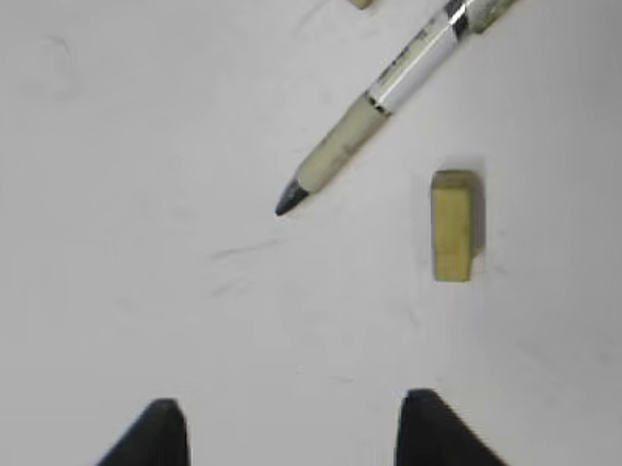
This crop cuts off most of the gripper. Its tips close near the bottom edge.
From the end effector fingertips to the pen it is 0.159 metres.
